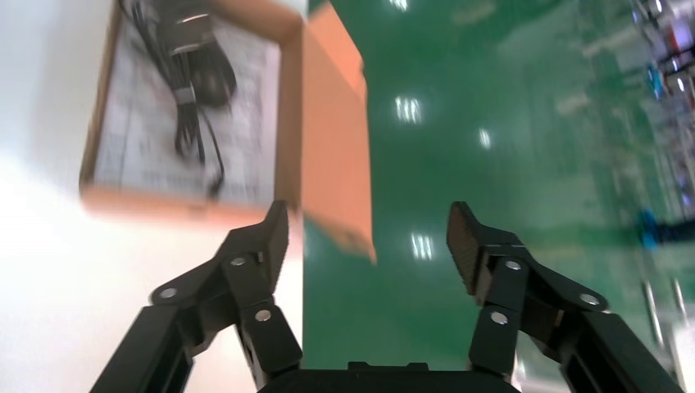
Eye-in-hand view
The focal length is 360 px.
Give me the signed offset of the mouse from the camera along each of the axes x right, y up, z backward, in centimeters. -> (-14.1, 12.8, -36.9)
